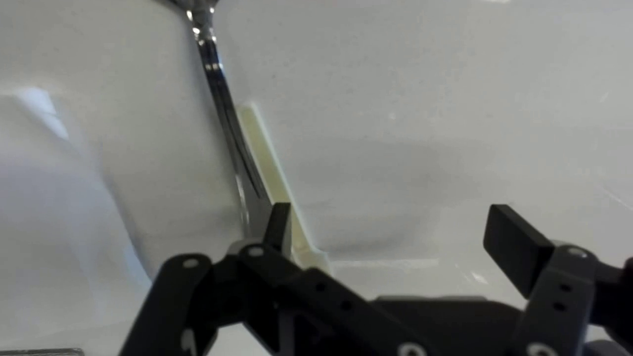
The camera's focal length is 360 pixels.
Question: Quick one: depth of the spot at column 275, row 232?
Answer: 129 mm

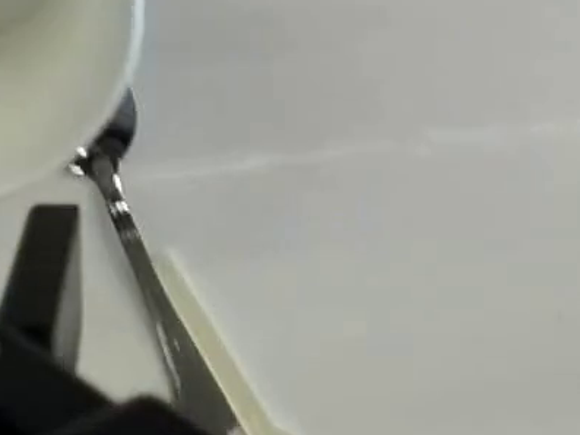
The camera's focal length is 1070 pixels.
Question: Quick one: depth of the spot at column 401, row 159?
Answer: 373 mm

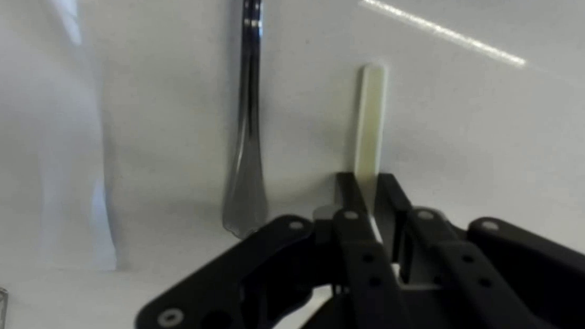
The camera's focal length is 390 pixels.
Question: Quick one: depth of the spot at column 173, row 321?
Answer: 83 mm

